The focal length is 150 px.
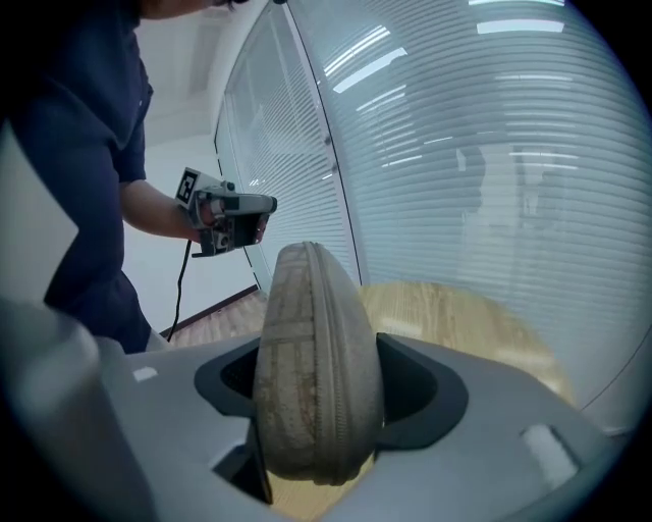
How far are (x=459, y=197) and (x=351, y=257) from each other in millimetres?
406

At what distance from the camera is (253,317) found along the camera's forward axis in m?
1.626

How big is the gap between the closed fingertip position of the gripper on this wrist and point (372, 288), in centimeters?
36.6

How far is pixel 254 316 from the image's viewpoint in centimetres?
164.1

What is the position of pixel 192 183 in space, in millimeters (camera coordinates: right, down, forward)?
(-216, -122, 184)

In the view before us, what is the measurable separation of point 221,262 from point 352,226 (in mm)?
2181

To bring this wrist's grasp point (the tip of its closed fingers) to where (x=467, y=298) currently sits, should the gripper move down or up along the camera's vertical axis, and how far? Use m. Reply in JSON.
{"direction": "down", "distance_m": 0.047}

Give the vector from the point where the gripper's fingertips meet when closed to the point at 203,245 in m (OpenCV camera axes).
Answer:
(-0.207, -0.078, 0.116)

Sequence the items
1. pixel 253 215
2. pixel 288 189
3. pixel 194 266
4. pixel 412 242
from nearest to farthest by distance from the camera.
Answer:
pixel 253 215 → pixel 412 242 → pixel 288 189 → pixel 194 266

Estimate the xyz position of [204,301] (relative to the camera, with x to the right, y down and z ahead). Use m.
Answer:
(-1.786, 0.608, 1.848)

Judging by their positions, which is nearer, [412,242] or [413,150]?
[413,150]

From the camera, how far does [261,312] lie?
1.686 meters

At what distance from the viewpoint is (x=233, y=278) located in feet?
6.905

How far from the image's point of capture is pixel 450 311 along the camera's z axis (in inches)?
11.75

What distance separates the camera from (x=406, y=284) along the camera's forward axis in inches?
16.41

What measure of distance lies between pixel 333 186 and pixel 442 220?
37.1 cm

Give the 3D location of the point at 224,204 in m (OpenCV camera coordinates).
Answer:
(-0.154, -0.083, 0.199)

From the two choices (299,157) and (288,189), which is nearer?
(299,157)

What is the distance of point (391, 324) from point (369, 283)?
11.16 inches

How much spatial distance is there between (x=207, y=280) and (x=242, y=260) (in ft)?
1.985

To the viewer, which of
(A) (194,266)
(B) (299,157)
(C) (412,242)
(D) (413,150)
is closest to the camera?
(D) (413,150)

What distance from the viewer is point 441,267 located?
0.362 meters

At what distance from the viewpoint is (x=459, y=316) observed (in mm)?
277

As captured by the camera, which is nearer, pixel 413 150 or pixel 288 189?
pixel 413 150

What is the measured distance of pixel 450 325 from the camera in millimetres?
267

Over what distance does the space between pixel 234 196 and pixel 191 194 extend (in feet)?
0.265

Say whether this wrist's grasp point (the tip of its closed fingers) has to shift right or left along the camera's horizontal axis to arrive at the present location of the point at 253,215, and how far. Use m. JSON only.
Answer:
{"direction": "left", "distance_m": 0.124}
